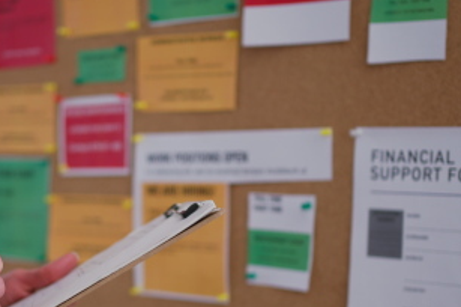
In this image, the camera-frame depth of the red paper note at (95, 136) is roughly 110.3cm.
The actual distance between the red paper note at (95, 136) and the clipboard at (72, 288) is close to 47.4cm.
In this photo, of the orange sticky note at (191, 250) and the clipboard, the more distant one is the orange sticky note.
